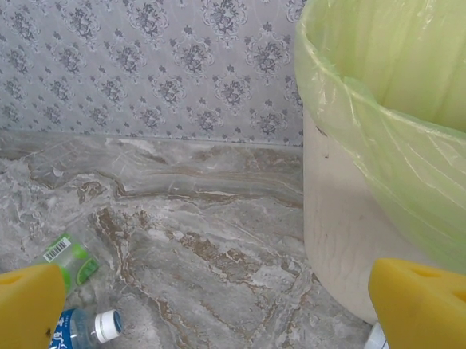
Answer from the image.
**Is rightward gripper motion going to take it away from the yellow-green bag at pixel column 381, row 37? Write 1 for yes and 0 for no.**
0

**in this photo, which way does the yellow-green bag at pixel column 381, row 37 have to slide to end up at the bottle at pixel column 80, row 331: right or left?**
Left

**gripper needs to close in on the yellow-green bag at pixel column 381, row 37 — up or down in the frame?**
Up

**Up or down in the image: which way must the yellow-green bag at pixel column 381, row 37 move to reach the bottle at pixel column 80, row 331?**
Down

**Does the gripper overshoot the bottle at pixel column 80, row 331 with its fingertips when it advances 7 centimeters in its pointing direction? Write 1 for yes and 0 for no.**
0

